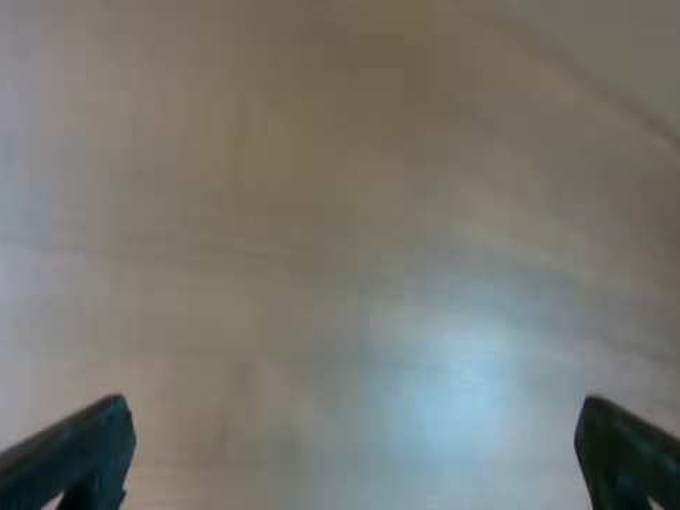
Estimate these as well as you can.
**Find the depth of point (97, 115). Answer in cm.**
22.4 centimeters.

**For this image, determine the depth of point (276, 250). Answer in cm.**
25.7 centimeters.

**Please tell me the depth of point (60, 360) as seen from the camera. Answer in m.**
0.207 meters.

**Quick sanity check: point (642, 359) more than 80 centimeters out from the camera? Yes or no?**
No.

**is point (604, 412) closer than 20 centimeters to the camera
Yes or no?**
Yes.

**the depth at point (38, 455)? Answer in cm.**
7.0 centimeters.

